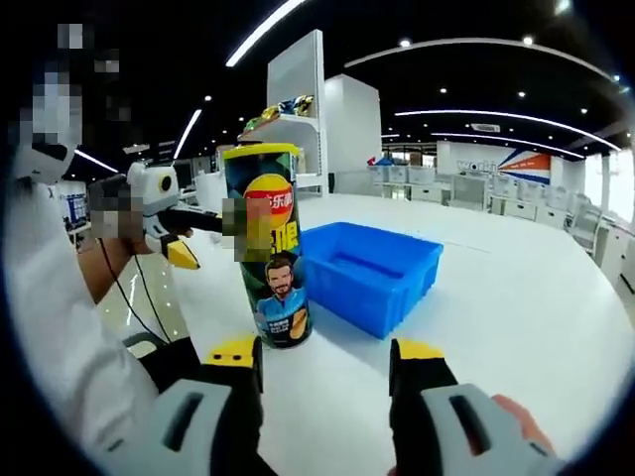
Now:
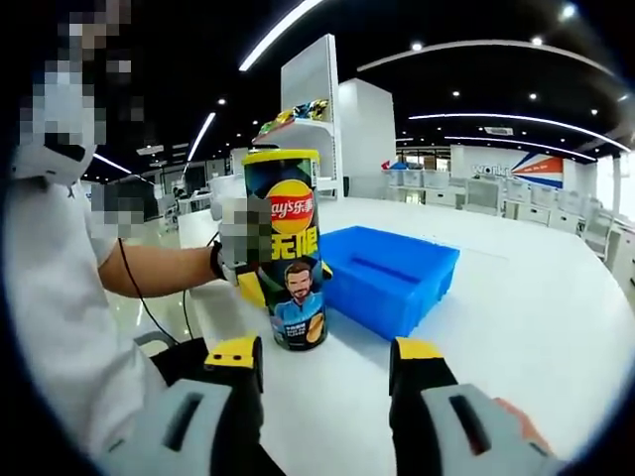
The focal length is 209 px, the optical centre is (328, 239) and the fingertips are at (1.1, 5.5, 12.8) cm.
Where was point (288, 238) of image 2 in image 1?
[267, 233]
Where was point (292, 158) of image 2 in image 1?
[271, 152]
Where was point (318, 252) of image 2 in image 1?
[299, 247]
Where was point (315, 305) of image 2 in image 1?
[297, 301]
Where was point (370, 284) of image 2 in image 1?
[353, 279]
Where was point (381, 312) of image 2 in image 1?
[365, 307]
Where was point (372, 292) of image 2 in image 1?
[355, 287]
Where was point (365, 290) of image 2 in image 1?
[348, 285]
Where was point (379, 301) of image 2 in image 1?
[363, 297]
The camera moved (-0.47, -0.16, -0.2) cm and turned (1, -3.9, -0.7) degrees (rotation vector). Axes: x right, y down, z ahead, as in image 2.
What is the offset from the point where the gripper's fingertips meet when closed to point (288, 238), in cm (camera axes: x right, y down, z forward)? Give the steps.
In image 1: (267, 233)
Lens distortion: small
With the camera's turn undone = (267, 233) rotated by (-1, 3.9, 0.7) degrees = (282, 236)
Parallax in x = 282 - 288 = -6 px, too small to triangulate
Depth by eye ≈ 17.0 cm
Right of the camera = (x - centre x) × depth / focal length = (288 - 328) × 17.0 / 209 = -3.3 cm
Down from the camera = (y - centre y) × depth / focal length = (238 - 239) × 17.0 / 209 = -0.1 cm
From the fingertips = (right, down, depth) - fingertips = (-3.3, -0.1, 17.0) - (1.1, 5.5, 12.8) = (-4.4, -5.6, 4.2) cm
If I closed now, would that point be between the fingertips? no
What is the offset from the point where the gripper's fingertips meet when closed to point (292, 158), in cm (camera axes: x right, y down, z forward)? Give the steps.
In image 1: (271, 152)
Lens distortion: small
With the camera's turn undone = (271, 152) rotated by (-1, 3.9, 0.7) degrees = (287, 157)
Parallax in x = 287 - 292 = -5 px, too small to triangulate
Depth by eye ≈ 15.2 cm
Right of the camera ≈ -2.8 cm
Down from the camera ≈ -6.2 cm
From the fingertips = (right, down, depth) - fingertips = (-2.8, -6.2, 15.2) - (1.1, 5.5, 12.8) = (-3.9, -11.7, 2.4) cm
If I closed now, would that point be between the fingertips? no
